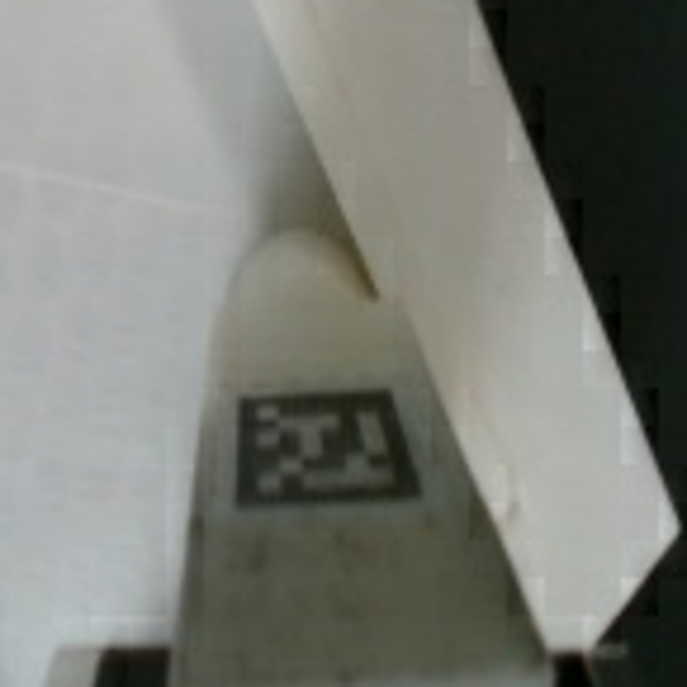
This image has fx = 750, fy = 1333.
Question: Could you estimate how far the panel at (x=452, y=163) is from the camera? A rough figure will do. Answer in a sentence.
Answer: The panel at (x=452, y=163) appears at a camera distance of 5 inches.

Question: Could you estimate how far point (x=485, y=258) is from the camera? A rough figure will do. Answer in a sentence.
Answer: Point (x=485, y=258) appears at a camera distance of 5 inches.

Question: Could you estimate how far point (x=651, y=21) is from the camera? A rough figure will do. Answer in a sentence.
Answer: Point (x=651, y=21) appears at a camera distance of 6 inches.

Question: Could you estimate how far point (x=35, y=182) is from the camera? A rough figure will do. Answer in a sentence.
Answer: Point (x=35, y=182) appears at a camera distance of 5 inches.

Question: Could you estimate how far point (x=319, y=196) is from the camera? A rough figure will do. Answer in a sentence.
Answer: Point (x=319, y=196) appears at a camera distance of 6 inches.

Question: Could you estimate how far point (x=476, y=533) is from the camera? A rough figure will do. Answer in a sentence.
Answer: Point (x=476, y=533) appears at a camera distance of 3 inches.

